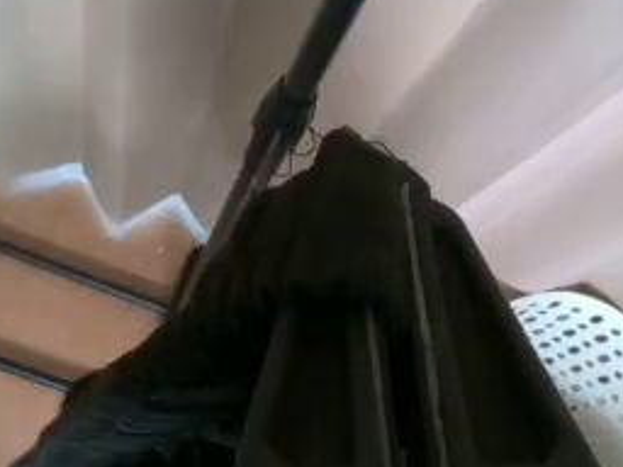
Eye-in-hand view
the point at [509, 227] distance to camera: 1.004 metres.
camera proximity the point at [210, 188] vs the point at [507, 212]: The point at [507, 212].
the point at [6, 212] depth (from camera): 1.271 metres.
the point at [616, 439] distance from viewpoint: 1.244 metres.
